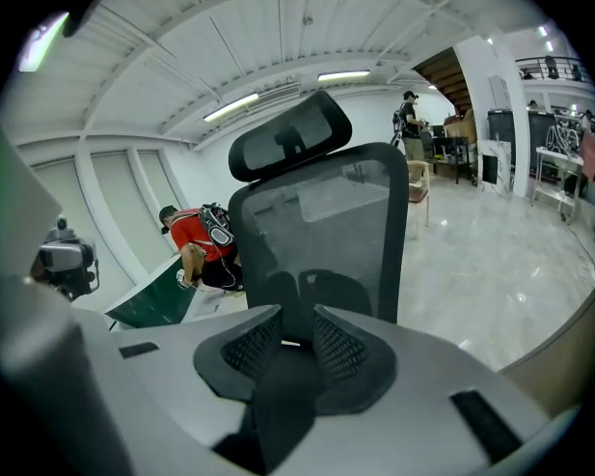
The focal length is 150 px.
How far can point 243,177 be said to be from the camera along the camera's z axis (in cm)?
41.7

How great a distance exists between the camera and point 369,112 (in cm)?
315.4

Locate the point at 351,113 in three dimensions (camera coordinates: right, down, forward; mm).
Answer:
(1520, -3542, 3190)

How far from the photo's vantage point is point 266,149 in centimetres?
37.0

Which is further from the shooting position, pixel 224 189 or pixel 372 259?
pixel 224 189

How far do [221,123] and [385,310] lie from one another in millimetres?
4782

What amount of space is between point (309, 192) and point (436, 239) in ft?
5.051

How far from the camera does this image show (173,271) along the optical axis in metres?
1.402

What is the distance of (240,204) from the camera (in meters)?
0.468

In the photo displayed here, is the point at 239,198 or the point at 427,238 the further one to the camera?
the point at 427,238

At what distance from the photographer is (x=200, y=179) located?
3329 mm

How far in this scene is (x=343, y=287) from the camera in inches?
12.91

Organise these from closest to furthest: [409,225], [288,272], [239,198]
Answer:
1. [288,272]
2. [239,198]
3. [409,225]

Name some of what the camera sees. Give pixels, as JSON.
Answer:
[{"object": "green board", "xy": [161, 294]}]

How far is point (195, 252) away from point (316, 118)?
7.044 feet

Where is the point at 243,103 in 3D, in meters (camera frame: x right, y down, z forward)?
(-1.122, -2.713, 2.205)

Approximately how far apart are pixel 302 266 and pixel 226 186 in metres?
4.530

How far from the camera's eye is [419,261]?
1.013 metres
